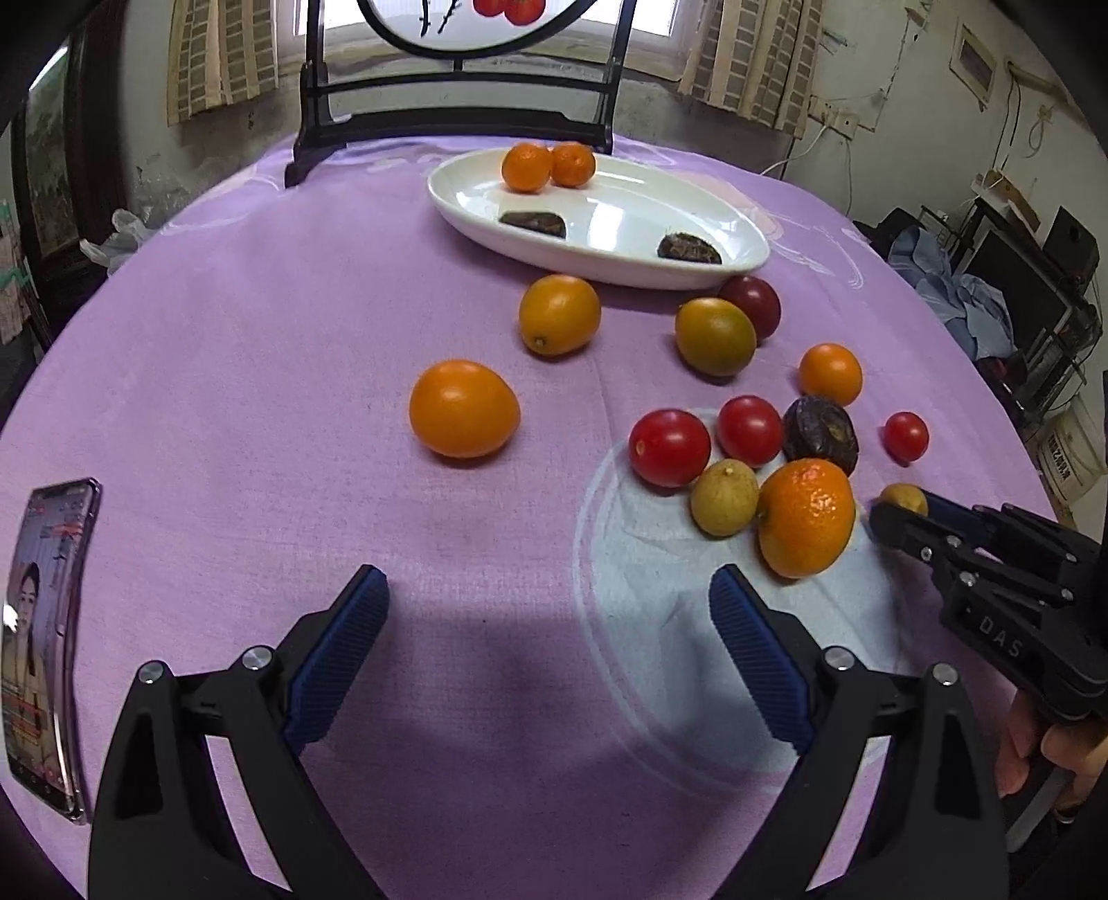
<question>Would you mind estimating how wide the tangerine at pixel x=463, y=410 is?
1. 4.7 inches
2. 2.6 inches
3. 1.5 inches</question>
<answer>3</answer>
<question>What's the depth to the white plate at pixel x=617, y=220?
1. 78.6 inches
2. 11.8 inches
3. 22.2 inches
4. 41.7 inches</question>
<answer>2</answer>
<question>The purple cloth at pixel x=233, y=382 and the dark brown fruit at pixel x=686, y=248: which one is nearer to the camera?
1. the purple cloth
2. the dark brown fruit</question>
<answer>1</answer>
